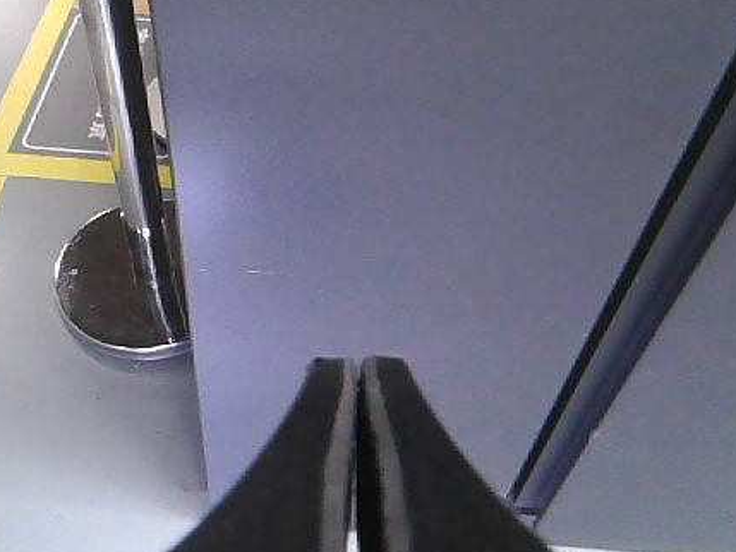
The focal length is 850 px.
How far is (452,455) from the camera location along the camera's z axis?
91 millimetres

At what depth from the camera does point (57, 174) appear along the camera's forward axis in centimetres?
155.4

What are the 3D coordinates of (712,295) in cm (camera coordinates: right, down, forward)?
(29.6, 1.6, 73.8)

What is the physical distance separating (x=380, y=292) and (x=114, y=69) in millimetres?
496

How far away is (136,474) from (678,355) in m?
0.784

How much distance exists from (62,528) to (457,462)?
1227 mm

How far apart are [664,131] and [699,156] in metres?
0.039

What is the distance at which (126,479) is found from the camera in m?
1.238

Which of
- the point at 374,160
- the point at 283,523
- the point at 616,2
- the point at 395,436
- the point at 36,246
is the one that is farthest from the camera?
the point at 36,246

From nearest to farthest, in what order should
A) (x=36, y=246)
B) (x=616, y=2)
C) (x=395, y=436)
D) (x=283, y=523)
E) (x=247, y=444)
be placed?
1. (x=283, y=523)
2. (x=395, y=436)
3. (x=616, y=2)
4. (x=247, y=444)
5. (x=36, y=246)

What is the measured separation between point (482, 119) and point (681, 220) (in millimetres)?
183

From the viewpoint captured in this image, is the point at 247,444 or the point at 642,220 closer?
the point at 642,220

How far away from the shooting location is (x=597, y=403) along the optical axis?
35.25 inches

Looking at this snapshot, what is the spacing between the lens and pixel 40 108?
5.448ft

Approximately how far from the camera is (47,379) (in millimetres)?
1329

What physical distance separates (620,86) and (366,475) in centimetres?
51.4

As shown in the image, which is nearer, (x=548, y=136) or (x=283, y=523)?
(x=283, y=523)

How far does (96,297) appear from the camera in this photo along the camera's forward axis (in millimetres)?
1368

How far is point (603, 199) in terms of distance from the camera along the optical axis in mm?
662

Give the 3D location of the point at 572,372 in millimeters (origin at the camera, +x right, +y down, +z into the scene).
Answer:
(208, 98, 875)

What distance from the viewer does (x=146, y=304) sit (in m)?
1.355

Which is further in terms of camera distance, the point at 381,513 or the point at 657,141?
the point at 657,141

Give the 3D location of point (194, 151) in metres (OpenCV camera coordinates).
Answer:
(-0.129, -0.093, 0.629)
